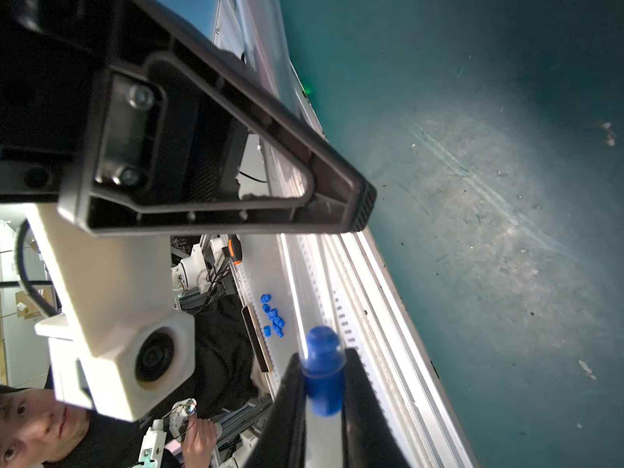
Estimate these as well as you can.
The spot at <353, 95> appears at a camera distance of 10.9 in.
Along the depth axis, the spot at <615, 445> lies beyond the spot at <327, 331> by 3.3 in.
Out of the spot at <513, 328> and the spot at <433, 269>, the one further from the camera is the spot at <433, 269>.
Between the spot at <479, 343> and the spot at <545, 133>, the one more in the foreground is the spot at <545, 133>.
